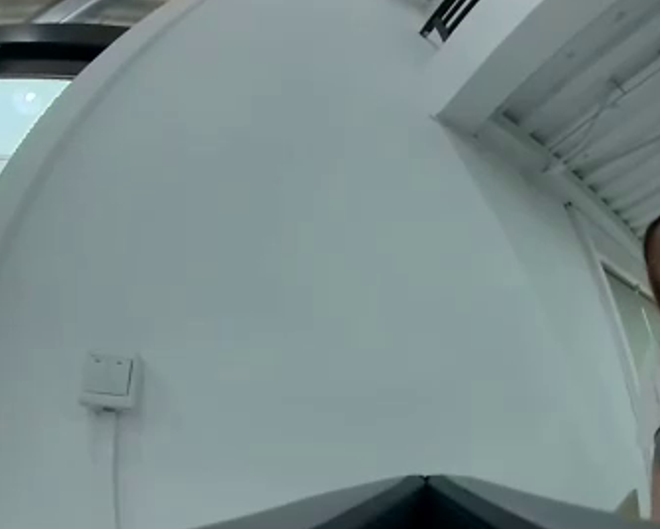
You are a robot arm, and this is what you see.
Depth reading at pixel x=157, y=498 (centimetres)?
=> 36 centimetres
What is the depth value of pixel x=603, y=391 (centimetres)?
=> 83 centimetres
Report the depth value at pixel x=365, y=391. In centimetres, please.
=> 54 centimetres
what is distance of pixel x=478, y=68 to the camera
In centimetres, please.
=> 102 centimetres
